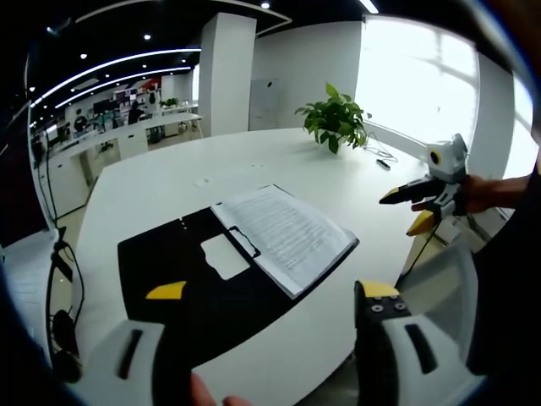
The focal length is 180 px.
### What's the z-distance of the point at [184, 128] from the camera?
around 14.7 feet

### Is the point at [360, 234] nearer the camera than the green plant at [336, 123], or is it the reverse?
the point at [360, 234]

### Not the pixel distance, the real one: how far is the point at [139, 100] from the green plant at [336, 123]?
around 16.7 feet

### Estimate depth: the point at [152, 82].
around 15.0 feet

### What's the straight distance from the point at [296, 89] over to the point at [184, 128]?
around 11.7 feet

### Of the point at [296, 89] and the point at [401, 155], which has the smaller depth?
the point at [401, 155]

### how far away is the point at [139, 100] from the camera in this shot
around 10.4 feet

